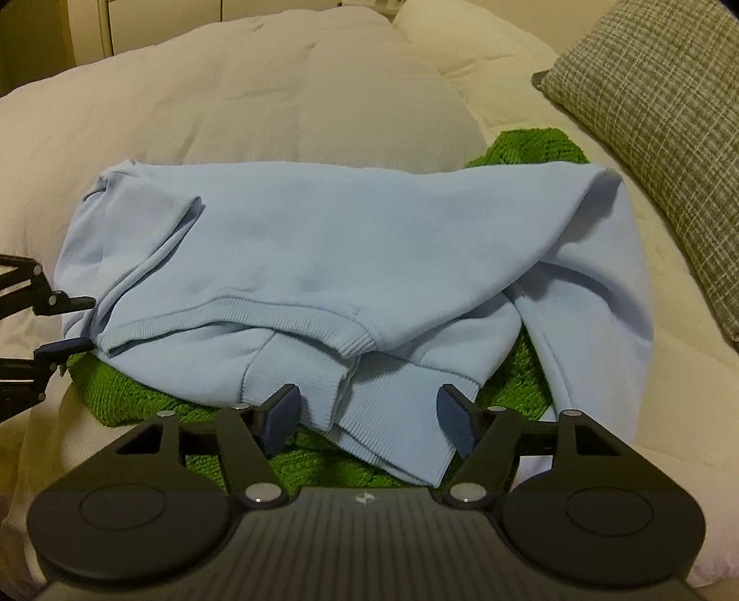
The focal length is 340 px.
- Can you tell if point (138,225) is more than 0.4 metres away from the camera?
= no
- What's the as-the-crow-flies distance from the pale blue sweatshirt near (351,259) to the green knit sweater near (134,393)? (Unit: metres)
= 0.160
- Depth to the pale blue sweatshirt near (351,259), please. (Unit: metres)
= 0.209
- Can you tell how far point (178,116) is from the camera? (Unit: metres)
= 0.343
